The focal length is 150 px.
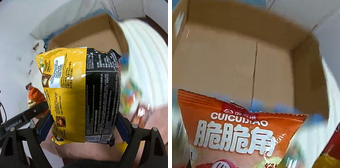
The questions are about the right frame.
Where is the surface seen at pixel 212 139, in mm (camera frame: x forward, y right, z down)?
(74, -23, 29)

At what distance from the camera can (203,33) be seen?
15.29 inches

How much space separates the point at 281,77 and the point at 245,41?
14.7 centimetres

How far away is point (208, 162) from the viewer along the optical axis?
2.78 inches

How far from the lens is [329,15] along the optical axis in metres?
1.85

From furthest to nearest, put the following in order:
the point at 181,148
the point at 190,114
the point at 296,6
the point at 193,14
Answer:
1. the point at 296,6
2. the point at 193,14
3. the point at 181,148
4. the point at 190,114

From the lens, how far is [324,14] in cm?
185.6

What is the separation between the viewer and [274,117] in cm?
8.5

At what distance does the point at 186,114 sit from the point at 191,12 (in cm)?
34.1

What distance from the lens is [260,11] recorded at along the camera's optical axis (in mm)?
348

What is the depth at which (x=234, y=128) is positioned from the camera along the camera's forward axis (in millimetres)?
78

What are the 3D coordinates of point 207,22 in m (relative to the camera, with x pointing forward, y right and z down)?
(0.367, -0.118, -0.168)

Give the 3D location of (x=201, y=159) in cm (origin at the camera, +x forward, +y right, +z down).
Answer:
(7.1, -2.9, 4.0)

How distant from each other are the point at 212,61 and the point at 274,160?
326mm

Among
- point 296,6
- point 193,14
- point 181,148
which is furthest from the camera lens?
point 296,6

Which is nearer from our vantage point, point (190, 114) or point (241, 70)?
point (190, 114)

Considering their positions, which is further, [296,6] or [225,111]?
[296,6]

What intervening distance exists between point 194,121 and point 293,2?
200.3cm

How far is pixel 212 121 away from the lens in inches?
3.08

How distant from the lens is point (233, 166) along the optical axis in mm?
72

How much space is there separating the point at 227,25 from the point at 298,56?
22.9 cm

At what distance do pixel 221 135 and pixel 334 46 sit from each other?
2.19 meters

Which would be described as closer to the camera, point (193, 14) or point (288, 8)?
point (193, 14)
